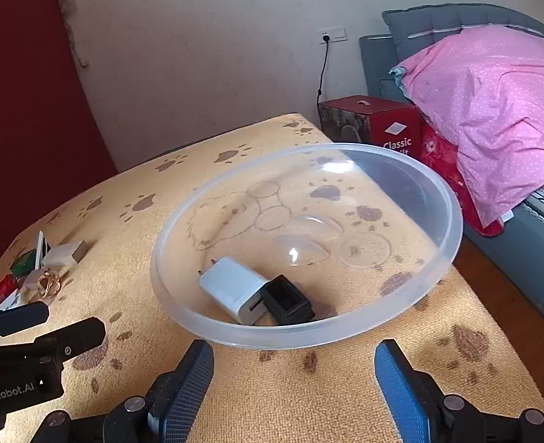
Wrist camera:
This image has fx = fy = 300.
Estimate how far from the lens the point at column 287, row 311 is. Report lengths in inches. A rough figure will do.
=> 6 inches
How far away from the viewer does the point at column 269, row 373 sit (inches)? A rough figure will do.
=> 6 inches
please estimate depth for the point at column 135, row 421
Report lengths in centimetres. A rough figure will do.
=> 6 centimetres
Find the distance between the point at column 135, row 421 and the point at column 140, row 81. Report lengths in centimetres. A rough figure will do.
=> 172 centimetres
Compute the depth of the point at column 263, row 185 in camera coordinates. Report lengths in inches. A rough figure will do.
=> 13 inches
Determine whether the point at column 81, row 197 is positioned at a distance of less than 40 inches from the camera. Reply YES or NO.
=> YES
